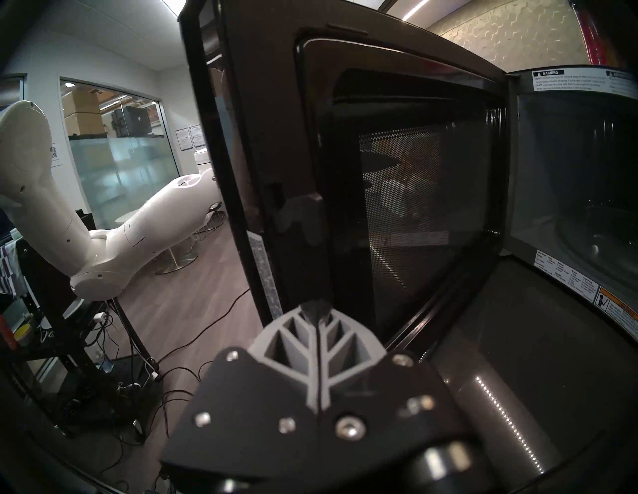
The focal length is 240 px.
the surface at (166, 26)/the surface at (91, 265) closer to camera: the surface at (91, 265)
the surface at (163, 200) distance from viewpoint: 0.332 meters
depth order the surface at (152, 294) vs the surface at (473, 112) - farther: the surface at (152, 294)
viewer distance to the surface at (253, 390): 0.060 meters
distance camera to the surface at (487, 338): 0.257 meters
